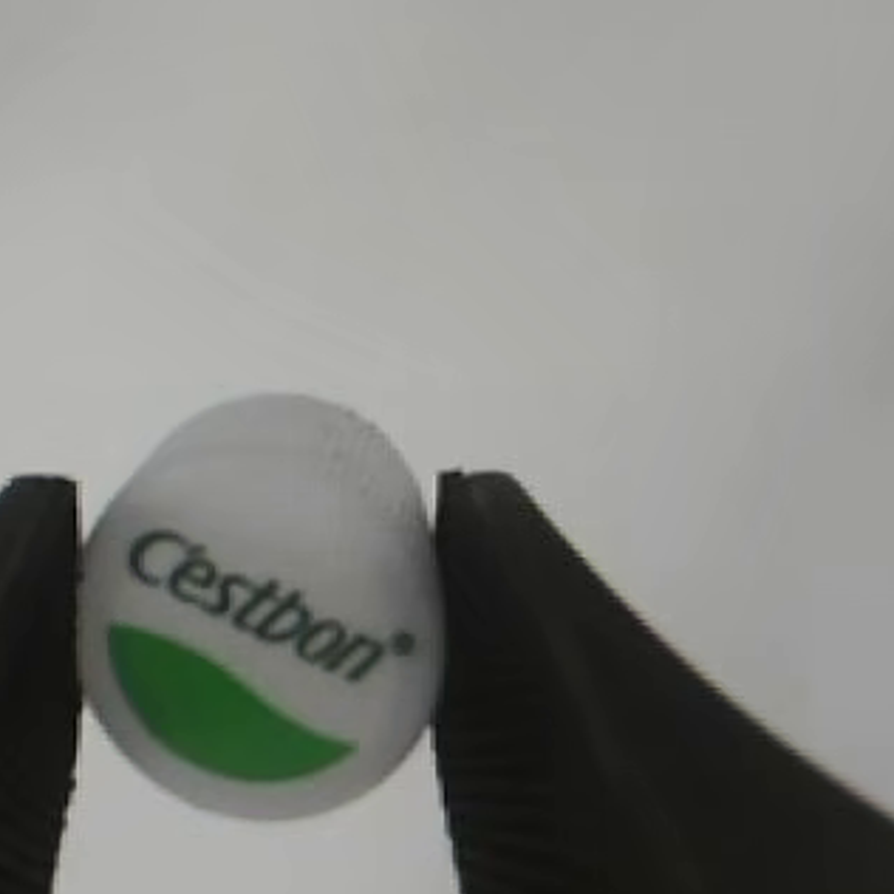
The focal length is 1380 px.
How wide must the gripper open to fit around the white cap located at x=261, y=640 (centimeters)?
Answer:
2.8 cm
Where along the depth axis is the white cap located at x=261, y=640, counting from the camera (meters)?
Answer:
0.105 m
